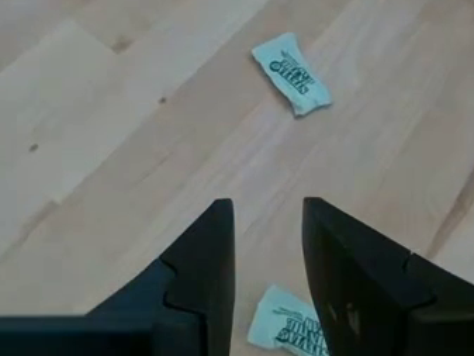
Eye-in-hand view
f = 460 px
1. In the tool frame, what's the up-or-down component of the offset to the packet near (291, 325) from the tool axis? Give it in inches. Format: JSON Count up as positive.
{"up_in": -5.2}
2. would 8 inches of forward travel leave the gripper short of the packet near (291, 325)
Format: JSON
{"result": false}
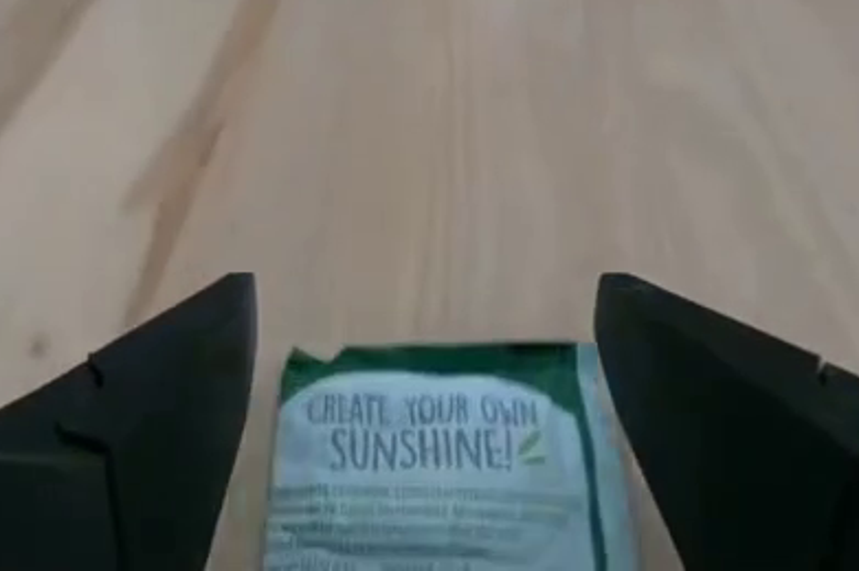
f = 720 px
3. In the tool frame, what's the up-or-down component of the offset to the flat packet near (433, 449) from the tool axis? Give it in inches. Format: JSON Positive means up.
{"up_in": -0.9}
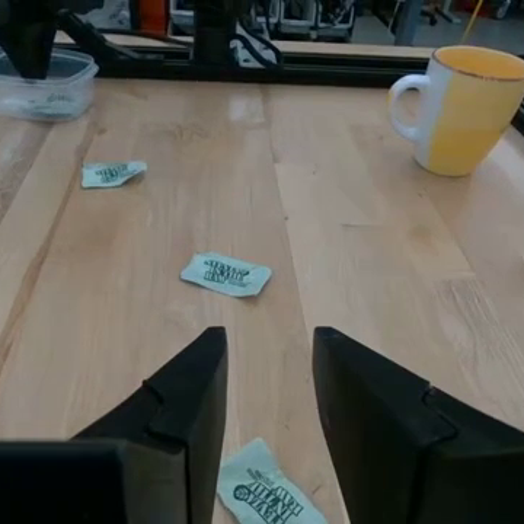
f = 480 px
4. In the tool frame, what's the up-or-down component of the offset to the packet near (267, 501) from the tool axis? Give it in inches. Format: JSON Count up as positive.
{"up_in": -4.9}
